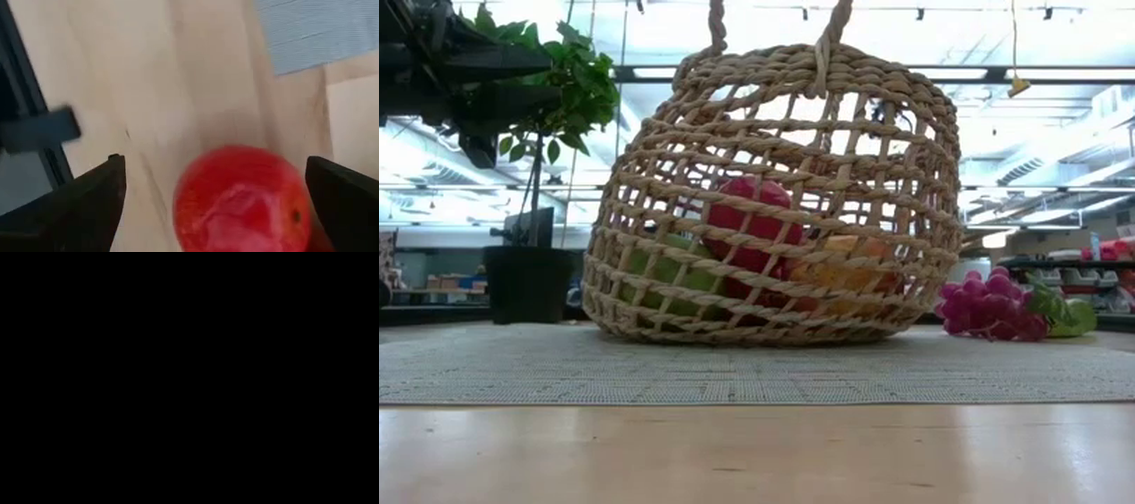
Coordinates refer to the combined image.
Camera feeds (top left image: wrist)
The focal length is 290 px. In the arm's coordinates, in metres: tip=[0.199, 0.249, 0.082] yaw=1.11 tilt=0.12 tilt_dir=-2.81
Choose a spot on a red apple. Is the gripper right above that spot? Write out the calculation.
Red apple: at (242, 212)
Spot straight below the gripper: (221, 105)
Offset right in the image ≈ 0.012 m
Offset up in the image ≈ -0.040 m
Image right, in the arm's axes = (cos(yaw), sin(yaw)) = (cos(1.11), sin(1.11)) = (0.445, 0.896)
Image up, in the arm's axes = (-sin(yaw), cos(yaw)) = (-0.896, 0.445)
Move = offset right * image right + offset up * image up = 0.012 * (0.445, 0.896) + (-0.040) * (-0.896, 0.445) = (0.041, -0.007) m
Goal = tip + move = (0.199, 0.249) + (0.041, -0.007) = (0.240, 0.242) m
Length of the move = sqrt(0.041^2 + (-0.007)^2) = 0.042 m
Lined up (within 0.02 m)? 0.042 >= 0.02, so no
